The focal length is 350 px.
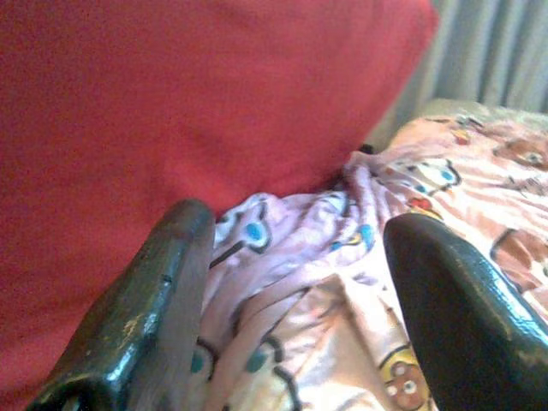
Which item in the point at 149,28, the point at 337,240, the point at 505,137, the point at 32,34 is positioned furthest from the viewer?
the point at 505,137

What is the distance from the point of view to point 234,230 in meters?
0.46

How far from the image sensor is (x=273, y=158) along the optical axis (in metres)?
0.47

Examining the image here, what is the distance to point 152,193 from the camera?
28.0 centimetres

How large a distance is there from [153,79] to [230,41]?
0.223ft

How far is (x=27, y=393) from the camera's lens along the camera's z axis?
264 mm

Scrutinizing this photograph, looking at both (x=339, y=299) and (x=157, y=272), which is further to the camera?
(x=339, y=299)

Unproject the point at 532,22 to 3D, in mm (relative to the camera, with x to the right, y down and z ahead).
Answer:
(844, -601, 1121)

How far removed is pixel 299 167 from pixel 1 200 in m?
0.44

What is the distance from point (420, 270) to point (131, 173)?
0.22m

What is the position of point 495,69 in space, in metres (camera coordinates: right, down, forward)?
(0.799, -0.493, 1.235)

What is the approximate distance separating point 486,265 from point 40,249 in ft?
0.79

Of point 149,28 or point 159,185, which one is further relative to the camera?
point 159,185

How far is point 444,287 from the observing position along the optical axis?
0.07 metres

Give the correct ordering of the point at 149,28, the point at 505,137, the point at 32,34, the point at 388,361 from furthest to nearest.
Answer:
the point at 505,137, the point at 388,361, the point at 149,28, the point at 32,34

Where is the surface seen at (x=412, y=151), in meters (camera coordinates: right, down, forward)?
(0.349, -0.139, 0.872)

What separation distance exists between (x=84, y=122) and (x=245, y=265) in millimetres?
275

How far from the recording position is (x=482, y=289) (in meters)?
0.06

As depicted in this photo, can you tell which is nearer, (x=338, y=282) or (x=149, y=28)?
(x=149, y=28)

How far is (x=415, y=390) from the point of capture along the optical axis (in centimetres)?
35.7

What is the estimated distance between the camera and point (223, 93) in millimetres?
282

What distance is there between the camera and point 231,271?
424 mm

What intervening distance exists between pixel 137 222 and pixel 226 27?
0.538ft
